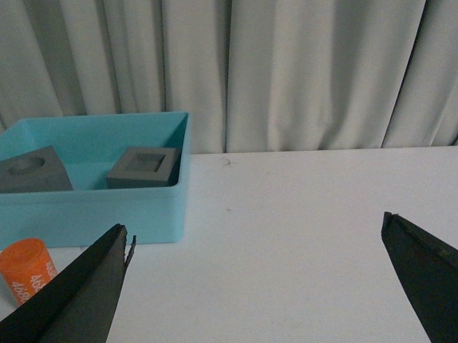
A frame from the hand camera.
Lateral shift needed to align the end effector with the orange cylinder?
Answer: 7.9 inches left or so.
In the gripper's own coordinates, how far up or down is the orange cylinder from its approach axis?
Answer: You need 7.4 inches down.
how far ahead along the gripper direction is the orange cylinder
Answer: Around 5.6 inches to go.
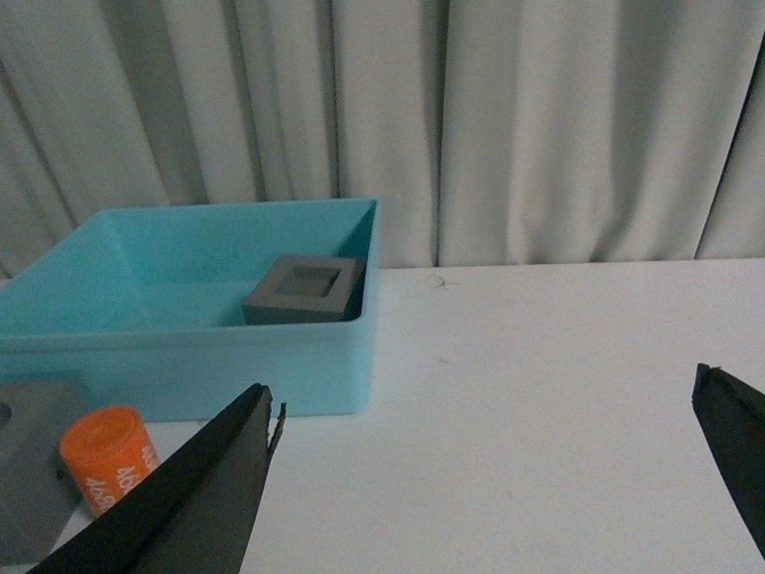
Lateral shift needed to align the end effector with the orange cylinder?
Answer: 8.0 inches left or so.
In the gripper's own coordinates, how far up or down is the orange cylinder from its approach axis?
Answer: You need 7.4 inches down.
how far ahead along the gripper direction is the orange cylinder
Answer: Around 5.8 inches to go.
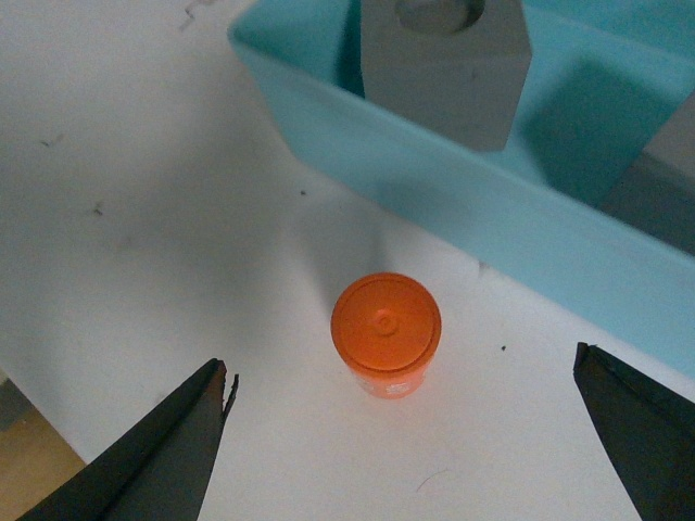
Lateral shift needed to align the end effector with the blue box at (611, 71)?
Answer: 7.3 inches right or so.
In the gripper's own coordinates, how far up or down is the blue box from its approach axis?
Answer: You need 1.4 inches up.
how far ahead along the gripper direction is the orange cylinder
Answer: Around 2.7 inches to go.
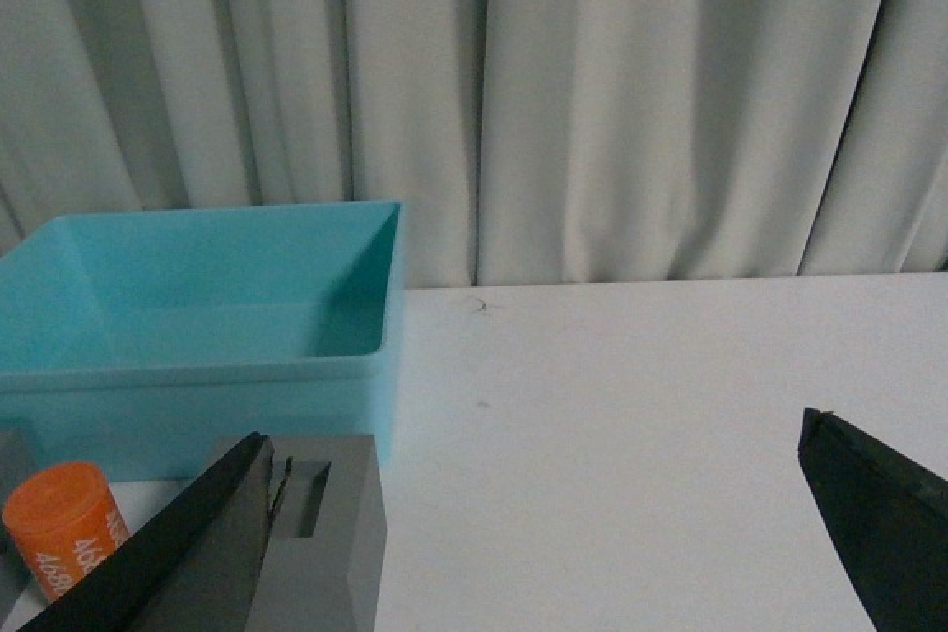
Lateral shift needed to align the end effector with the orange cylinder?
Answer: 7.9 inches left or so.
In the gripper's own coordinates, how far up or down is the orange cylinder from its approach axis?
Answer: You need 7.4 inches down.
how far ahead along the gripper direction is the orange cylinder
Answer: Around 5.6 inches to go.
